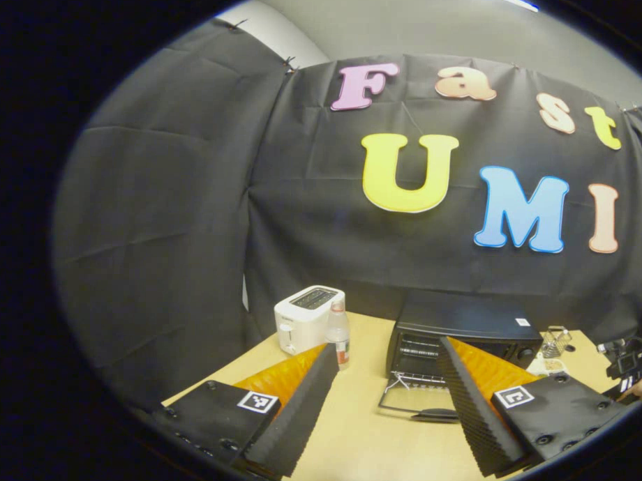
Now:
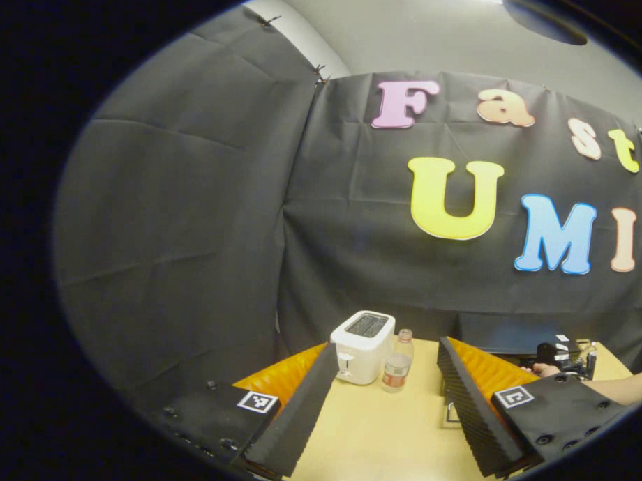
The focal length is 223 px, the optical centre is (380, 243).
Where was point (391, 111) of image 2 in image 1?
[350, 93]
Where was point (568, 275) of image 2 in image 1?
[537, 252]
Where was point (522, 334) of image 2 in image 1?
[474, 312]
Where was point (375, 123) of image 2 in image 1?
[334, 106]
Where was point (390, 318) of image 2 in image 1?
[339, 293]
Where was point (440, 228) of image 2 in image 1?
[391, 202]
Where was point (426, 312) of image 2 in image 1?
[382, 289]
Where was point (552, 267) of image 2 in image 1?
[518, 243]
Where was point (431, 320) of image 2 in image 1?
[388, 297]
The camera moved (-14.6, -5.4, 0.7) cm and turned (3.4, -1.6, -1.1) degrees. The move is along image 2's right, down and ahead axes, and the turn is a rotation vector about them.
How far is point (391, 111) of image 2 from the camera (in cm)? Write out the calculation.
In image 1: (350, 93)
Lens distortion: too large to triangulate
Depth ≈ 83.9 cm
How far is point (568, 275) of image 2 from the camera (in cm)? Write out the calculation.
In image 1: (537, 252)
Lens distortion: too large to triangulate
Depth ≈ 62.9 cm
